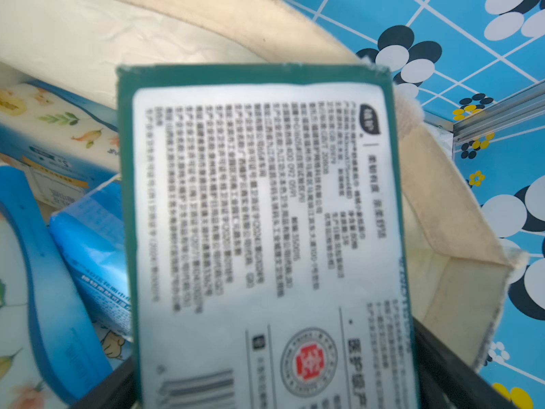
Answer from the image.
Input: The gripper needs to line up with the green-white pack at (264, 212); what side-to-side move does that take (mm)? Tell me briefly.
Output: 6 millimetres to the left or so.
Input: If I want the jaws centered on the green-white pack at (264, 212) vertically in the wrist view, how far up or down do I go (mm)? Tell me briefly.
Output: About 57 millimetres up.
